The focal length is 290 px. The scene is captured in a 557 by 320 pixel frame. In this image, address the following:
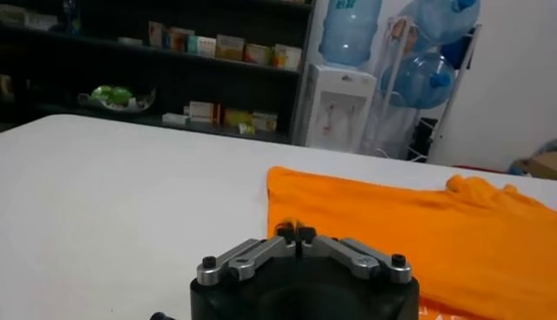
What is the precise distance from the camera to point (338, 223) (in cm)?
36.6

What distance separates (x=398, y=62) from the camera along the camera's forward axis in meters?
1.41

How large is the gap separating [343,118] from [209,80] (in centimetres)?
82.2

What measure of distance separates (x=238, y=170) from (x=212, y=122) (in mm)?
1306

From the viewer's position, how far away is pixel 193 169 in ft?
1.46

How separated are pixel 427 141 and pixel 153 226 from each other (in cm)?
173.0

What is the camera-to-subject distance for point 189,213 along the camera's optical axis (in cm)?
34.4

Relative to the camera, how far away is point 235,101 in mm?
1748

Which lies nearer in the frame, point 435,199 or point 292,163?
point 435,199

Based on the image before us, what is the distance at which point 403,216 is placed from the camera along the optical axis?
1.332 feet

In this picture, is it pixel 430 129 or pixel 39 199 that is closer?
pixel 39 199

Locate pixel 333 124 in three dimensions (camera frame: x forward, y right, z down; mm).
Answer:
(1495, 274, -198)

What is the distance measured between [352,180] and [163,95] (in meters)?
1.56

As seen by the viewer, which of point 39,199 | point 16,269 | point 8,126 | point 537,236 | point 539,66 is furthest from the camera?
point 539,66

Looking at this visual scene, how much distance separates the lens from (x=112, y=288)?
238 millimetres

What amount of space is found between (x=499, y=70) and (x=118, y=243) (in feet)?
7.25

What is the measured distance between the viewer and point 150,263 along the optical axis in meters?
0.27

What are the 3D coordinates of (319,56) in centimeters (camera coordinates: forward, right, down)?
(156.9, 21.2, -58.0)

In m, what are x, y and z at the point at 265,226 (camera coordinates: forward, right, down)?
(0.345, -0.019, 0.077)

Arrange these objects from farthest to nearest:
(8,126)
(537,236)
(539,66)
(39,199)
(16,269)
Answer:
1. (539,66)
2. (8,126)
3. (537,236)
4. (39,199)
5. (16,269)

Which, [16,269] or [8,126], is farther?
[8,126]

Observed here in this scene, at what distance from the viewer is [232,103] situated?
175.3 centimetres

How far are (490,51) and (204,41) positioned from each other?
66.28 inches
